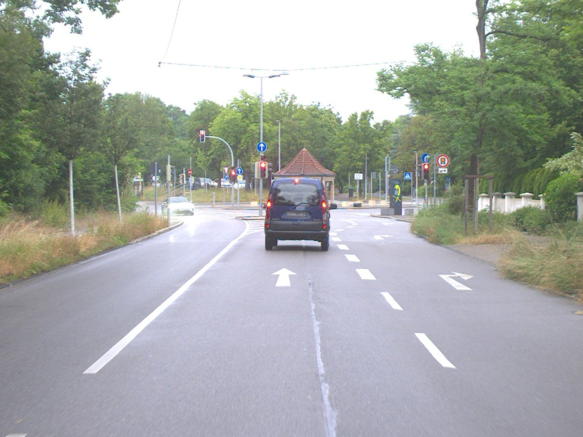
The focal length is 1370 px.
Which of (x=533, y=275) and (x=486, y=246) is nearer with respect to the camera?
(x=533, y=275)

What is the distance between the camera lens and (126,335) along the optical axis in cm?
1542

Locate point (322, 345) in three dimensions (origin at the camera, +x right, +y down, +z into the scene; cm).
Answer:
(32, 133, 1438)

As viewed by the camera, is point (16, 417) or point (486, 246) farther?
point (486, 246)

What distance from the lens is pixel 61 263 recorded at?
93.1ft

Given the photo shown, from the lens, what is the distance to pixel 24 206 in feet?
174

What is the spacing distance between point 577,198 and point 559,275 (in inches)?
975

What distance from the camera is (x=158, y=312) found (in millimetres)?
18276

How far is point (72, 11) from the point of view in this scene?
3881cm

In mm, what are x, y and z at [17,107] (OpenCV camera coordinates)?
(-4923, -1987, 24736)

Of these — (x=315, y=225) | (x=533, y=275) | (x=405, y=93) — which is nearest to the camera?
(x=533, y=275)

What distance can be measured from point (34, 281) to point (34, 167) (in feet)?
99.9

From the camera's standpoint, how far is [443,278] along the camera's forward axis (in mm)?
25954

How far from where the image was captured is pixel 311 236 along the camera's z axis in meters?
33.8

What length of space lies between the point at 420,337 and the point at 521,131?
90.2 ft

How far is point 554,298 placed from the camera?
21.4 metres

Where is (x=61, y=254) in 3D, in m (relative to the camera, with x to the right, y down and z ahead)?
(-4.85, 0.76, 29.01)

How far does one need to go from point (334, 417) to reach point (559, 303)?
1194 centimetres

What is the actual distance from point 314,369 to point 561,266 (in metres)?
12.6

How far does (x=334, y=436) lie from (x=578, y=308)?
1202cm

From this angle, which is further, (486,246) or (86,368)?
(486,246)

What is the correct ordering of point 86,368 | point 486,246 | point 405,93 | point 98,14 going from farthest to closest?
point 405,93 → point 486,246 → point 98,14 → point 86,368

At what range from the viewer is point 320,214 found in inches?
1333
